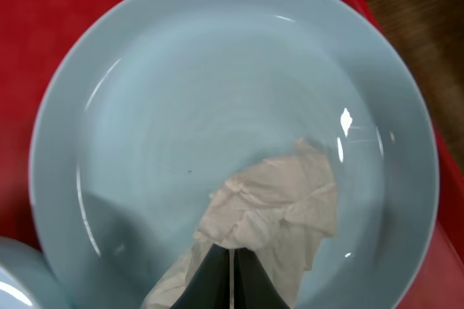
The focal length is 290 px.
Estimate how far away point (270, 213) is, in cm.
14.0
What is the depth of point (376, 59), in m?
0.146
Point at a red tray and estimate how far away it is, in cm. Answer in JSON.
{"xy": [19, 27], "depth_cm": 13.9}
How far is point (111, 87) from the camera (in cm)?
13.5
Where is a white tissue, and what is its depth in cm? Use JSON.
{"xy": [270, 213], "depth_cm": 14.0}
